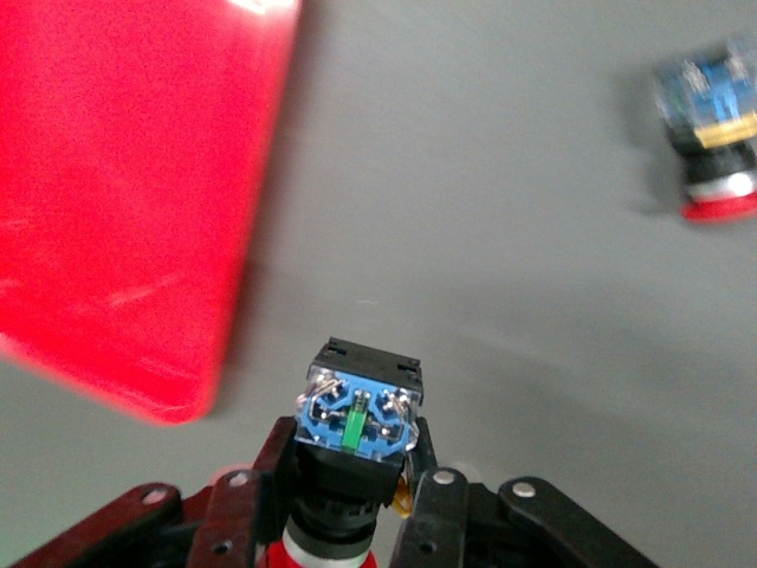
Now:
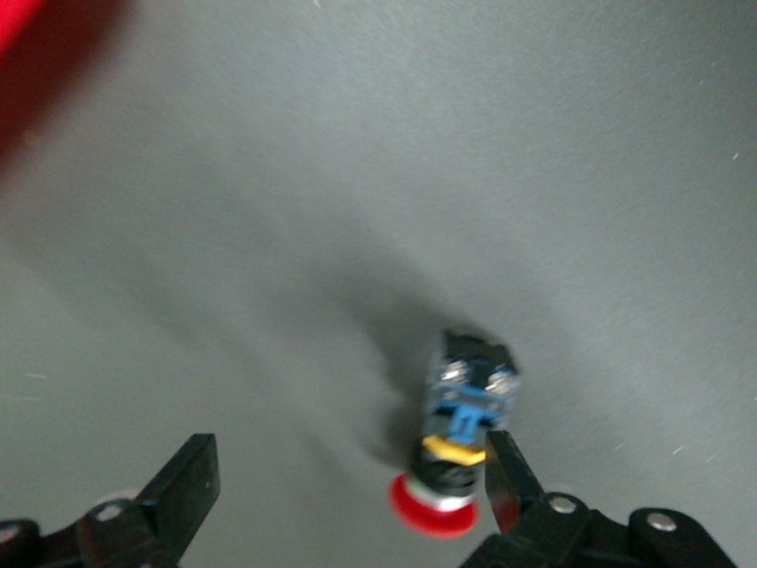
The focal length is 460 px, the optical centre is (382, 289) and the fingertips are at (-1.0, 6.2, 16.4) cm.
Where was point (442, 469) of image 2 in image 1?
[717, 159]
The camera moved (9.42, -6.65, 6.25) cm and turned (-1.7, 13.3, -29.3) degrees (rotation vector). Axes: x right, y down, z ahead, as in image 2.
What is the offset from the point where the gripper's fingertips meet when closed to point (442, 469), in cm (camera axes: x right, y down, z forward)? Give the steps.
In image 1: (717, 159)
Lens distortion: small
Without the rotation = (717, 159) rotated by (1.7, -13.3, 29.3) degrees = (599, 296)
Shift in y = 296 - 469 = -173 px
Pixels from centre = 296 - 289 = 7 px
Depth = (focal length · move down - pixels from centre · move ahead) / shift = (460 · (-6.65) - 7 · 6.25) / (-173) = (-3059 - 43.75) / (-173) = -3102.75 / (-173) = 17.9 cm
Right of the camera = (x - centre x) · depth / focal length = (442 - 382) · 17.9 / 460 = 2.3 cm
Down from the camera = (y - centre y) · depth / focal length = (469 - 289) · 17.9 / 460 = 7.0 cm
Offset = (right, down, depth) - fingertips = (2.3, 7.0, 17.9) - (-1.0, 6.2, 16.4) = (3.3, 0.8, 1.5) cm
Between the fingers? maybe
